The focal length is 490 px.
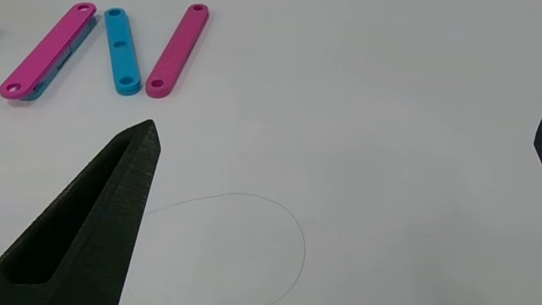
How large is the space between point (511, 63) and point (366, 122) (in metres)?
0.159

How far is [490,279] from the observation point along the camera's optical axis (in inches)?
9.80

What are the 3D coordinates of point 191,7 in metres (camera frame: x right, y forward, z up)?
(-0.068, 0.438, 0.127)

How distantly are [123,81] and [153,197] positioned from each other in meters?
0.112

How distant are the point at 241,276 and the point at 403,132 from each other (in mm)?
155

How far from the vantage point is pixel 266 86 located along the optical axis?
365 mm

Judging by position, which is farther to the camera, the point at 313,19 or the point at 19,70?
the point at 313,19

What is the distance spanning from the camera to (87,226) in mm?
92

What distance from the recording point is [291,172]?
0.993 feet

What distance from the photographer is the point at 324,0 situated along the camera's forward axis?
47.2 cm

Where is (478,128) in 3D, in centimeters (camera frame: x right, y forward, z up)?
(14.7, 33.8, 1.7)

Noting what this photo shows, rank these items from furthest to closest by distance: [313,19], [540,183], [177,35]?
[313,19], [177,35], [540,183]

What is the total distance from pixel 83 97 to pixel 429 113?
0.244 meters

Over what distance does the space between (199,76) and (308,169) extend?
122mm

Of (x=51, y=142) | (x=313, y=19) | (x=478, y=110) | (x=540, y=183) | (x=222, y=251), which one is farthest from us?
(x=313, y=19)

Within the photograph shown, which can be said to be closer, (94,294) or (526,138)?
(94,294)

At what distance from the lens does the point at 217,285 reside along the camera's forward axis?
0.247 m

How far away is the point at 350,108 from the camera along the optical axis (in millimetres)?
350

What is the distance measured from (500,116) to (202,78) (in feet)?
0.725

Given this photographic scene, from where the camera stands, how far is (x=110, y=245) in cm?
9.9

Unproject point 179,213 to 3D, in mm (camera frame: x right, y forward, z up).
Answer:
(-50, 280, -34)

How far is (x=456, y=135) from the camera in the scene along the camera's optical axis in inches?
13.06

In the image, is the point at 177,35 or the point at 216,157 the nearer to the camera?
the point at 216,157
